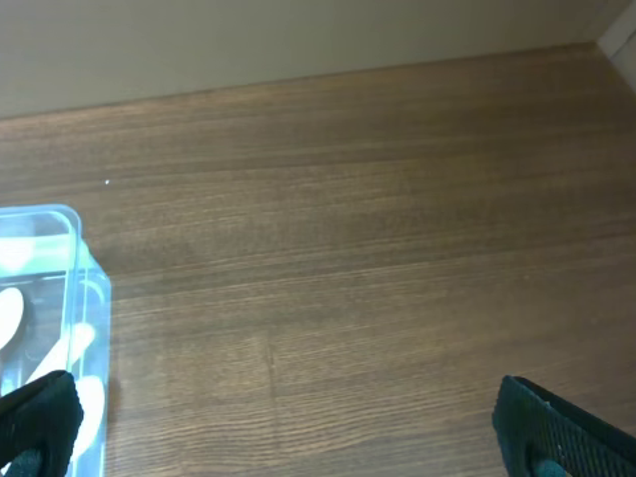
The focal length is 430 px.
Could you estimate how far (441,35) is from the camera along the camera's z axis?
498 mm

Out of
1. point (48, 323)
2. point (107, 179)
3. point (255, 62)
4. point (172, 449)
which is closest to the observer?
point (172, 449)

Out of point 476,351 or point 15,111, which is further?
point 15,111

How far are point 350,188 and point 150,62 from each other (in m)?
0.243

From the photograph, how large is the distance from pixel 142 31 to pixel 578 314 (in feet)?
1.574

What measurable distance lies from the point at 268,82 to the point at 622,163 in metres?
0.399

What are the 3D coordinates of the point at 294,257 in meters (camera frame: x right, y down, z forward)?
(-0.022, 0.018, 0.397)

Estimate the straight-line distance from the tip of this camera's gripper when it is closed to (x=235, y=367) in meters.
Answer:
0.269

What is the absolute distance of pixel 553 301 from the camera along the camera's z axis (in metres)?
0.402

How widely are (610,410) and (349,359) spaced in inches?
8.41

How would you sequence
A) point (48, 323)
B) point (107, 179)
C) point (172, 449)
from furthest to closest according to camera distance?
point (107, 179), point (48, 323), point (172, 449)

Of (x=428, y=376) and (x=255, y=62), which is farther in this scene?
(x=255, y=62)

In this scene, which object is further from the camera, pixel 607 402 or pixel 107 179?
pixel 107 179

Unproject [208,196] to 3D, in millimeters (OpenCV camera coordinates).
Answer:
(-109, -41, 419)

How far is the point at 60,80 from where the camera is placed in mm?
418

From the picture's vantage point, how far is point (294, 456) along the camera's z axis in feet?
1.057

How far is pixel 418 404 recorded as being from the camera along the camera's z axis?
0.349m

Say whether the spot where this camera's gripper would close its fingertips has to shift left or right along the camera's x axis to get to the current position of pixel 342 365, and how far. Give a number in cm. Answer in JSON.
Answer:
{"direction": "right", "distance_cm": 2.7}

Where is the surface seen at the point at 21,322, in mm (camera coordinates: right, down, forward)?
(-245, 70, 337)

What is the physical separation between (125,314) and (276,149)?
8.75 inches

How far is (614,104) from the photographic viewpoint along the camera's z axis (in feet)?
1.734

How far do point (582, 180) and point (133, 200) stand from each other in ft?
1.519

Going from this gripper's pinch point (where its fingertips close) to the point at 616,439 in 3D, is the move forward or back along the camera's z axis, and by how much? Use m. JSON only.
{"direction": "back", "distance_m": 0.026}

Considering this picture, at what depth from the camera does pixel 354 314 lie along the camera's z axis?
37.8 cm

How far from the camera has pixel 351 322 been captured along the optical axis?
37.5 centimetres

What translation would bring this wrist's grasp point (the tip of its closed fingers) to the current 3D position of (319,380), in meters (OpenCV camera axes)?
(0.008, 0.081, 0.255)

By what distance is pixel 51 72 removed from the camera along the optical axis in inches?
16.01
